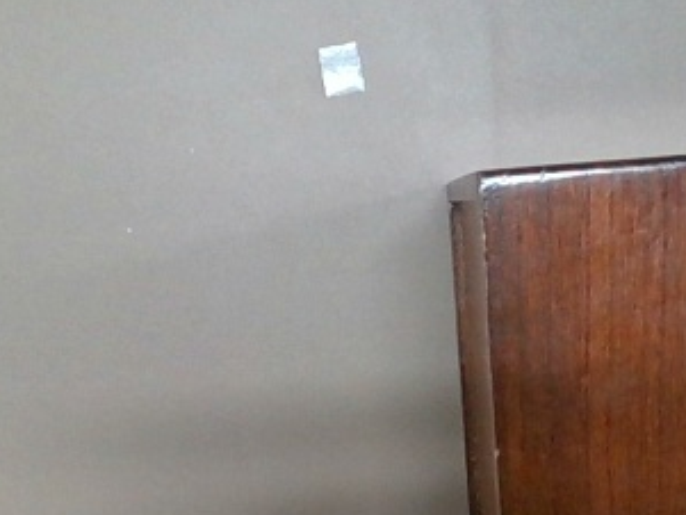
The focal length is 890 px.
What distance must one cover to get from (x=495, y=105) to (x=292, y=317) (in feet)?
0.602

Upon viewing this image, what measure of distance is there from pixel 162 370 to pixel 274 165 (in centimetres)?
15.0

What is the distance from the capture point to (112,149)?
0.566 meters

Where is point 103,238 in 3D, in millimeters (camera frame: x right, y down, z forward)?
(-152, -12, 569)

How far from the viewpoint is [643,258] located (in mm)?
344

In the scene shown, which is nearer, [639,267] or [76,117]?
[639,267]

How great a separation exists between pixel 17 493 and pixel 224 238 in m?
0.220

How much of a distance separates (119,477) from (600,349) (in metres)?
0.355

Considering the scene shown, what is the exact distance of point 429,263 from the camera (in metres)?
0.560

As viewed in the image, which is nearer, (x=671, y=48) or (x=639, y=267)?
(x=639, y=267)

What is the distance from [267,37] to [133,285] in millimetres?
177

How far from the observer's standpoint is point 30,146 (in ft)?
1.865

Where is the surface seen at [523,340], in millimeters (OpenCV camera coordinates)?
(71, 33, 345)

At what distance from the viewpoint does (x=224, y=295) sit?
22.32 inches

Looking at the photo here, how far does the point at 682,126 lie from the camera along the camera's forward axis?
54.9cm

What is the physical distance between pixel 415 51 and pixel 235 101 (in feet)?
0.379

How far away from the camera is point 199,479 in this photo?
1.877ft

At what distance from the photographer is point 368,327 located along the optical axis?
1.849 ft

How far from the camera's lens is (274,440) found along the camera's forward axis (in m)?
0.569

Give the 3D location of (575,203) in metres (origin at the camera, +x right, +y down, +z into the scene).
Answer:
(0.090, -0.020, 0.343)

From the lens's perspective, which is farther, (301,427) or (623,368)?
(301,427)
